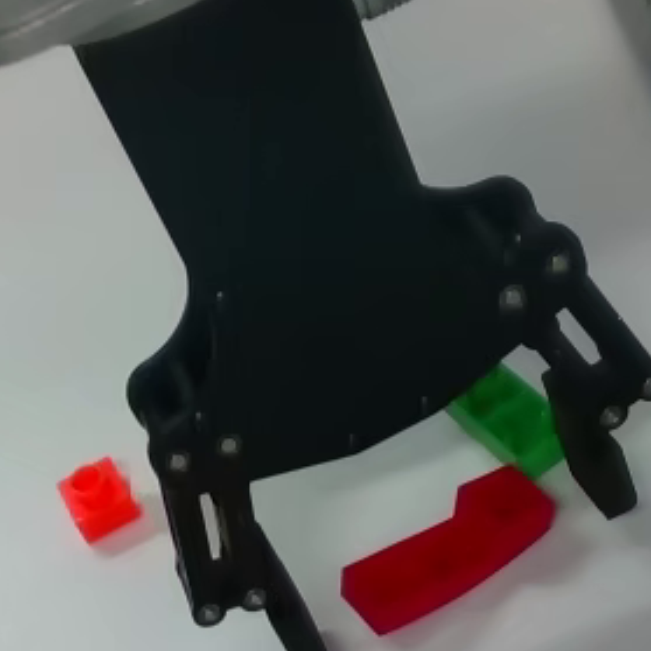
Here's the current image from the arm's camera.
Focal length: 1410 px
Which side of the green block at (502, 411), left or right in the camera view, faces away from the small red block at (99, 495)?
Answer: right
Once the picture is given a quarter turn to the left, is the small red block at (99, 495) positioned lower or higher than the green block at (502, 411)?
Answer: lower
